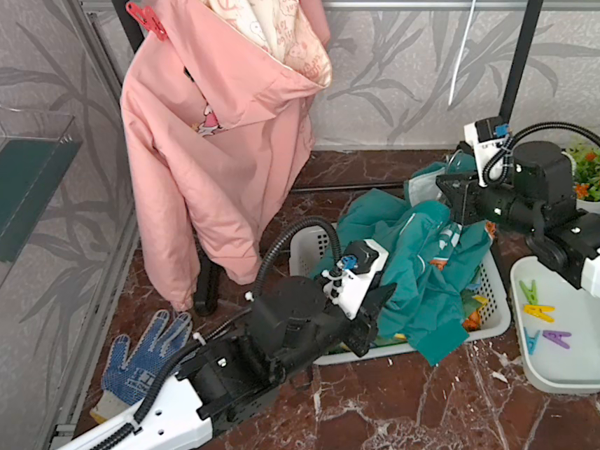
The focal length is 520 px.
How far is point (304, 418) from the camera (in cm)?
84.7
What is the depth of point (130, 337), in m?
0.930
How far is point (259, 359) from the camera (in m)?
0.544
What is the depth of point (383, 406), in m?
0.857
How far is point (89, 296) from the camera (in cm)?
103.8
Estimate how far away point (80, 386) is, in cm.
89.8
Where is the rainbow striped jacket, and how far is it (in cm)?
(472, 303), 88.0 cm
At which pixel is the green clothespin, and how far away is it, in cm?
(531, 293), 97.6 cm
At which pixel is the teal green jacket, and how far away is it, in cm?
(423, 245), 72.7 cm
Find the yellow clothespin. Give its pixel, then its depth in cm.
(532, 309), 95.2 cm
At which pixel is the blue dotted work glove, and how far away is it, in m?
(125, 374), 0.889 m
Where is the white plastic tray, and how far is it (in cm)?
(570, 341), 92.8 cm
